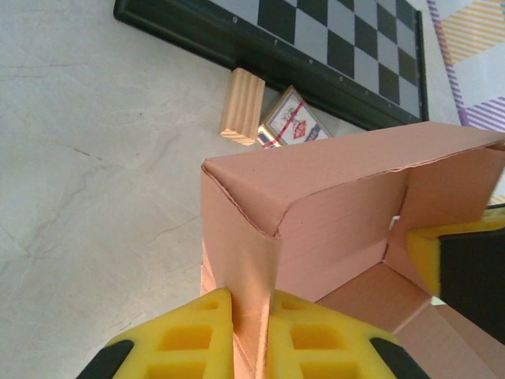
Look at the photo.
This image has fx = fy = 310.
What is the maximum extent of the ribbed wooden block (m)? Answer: It comes to about 0.063 m.
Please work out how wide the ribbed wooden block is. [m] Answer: My estimate is 0.033 m.
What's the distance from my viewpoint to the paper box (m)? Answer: The depth is 0.161 m.
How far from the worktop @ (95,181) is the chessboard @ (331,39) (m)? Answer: About 0.247 m.
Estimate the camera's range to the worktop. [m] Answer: Looks like 0.200 m.
